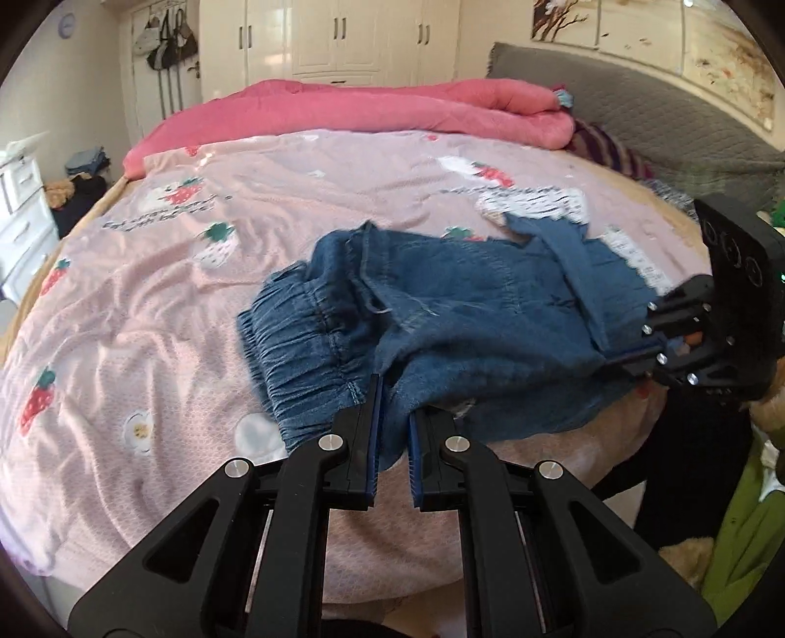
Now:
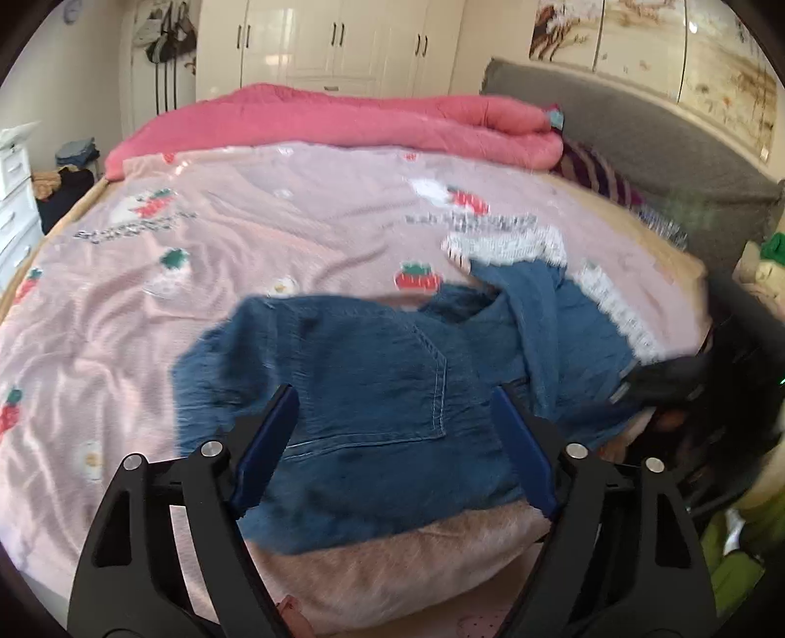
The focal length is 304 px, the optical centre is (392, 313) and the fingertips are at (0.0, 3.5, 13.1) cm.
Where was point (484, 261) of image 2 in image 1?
[516, 214]
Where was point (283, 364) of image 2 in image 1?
[377, 279]
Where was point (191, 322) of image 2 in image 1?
[245, 286]
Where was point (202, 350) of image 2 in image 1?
[287, 284]
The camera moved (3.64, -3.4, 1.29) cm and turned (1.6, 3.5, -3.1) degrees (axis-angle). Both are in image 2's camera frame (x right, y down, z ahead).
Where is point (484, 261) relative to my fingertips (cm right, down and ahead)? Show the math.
In image 1: (516, 214)
Lens distortion: too large to triangulate
Depth by eye ≈ 34.6 cm
Right of the camera ≈ 10.8 cm
Down from the camera ≈ -6.2 cm
From the fingertips = (right, down, depth) − fingertips = (10.8, -6.2, 34.6) − (0.0, 3.5, 13.1) = (10.8, -9.7, 21.5) cm
Would the fingertips close on that exact spot? no
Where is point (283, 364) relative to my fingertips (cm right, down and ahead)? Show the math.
In image 1: (377, 279)
Lens distortion: too large to triangulate
Depth by eye ≈ 16.1 cm
Right of the camera ≈ -6.1 cm
Down from the camera ≈ 2.8 cm
From the fingertips = (right, down, depth) − fingertips = (-6.1, 2.8, 16.1) − (0.0, 3.5, 13.1) = (-6.1, -0.7, 3.0) cm
Would the fingertips close on that exact spot? no
